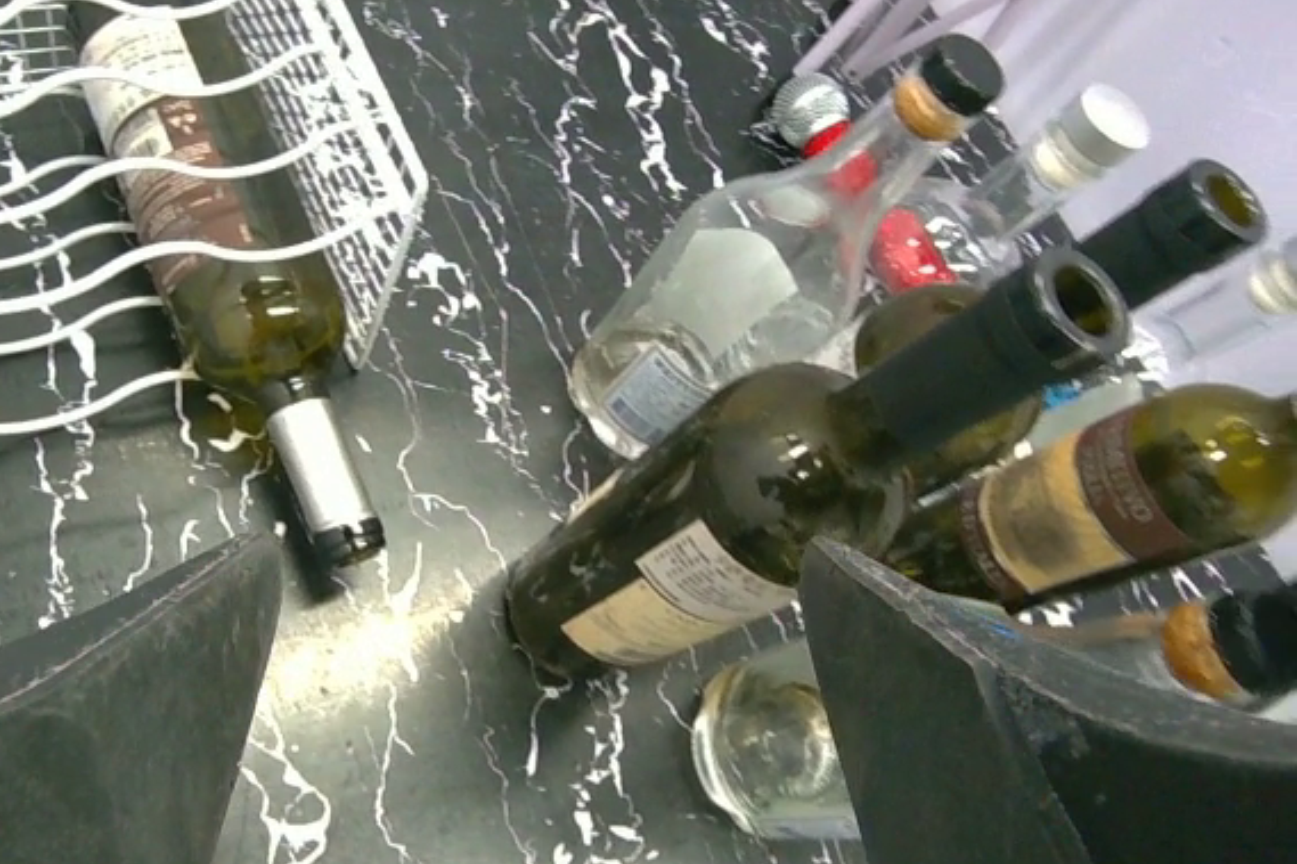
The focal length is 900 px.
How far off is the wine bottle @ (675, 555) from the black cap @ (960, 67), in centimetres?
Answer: They're about 18.8 cm apart.
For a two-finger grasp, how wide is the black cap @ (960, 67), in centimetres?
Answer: Close to 2.7 cm.
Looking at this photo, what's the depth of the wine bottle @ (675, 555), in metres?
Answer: Roughly 0.296 m from the viewpoint.
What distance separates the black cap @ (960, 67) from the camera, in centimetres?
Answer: About 29.4 cm from the camera.
